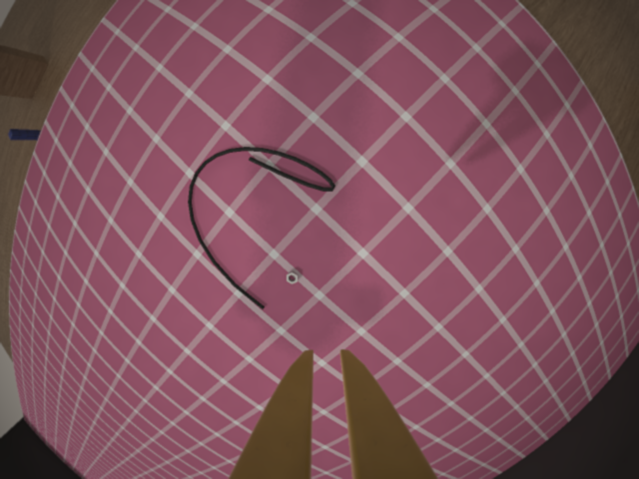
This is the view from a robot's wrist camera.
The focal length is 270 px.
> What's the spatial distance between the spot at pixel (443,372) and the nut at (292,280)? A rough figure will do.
8 in
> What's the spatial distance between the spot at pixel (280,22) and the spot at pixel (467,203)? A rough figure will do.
9 in
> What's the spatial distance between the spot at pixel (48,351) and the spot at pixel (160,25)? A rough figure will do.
24 in
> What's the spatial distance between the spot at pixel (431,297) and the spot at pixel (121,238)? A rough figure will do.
13 in
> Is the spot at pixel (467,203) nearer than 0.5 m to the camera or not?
Yes
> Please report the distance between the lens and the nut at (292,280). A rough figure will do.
10 in
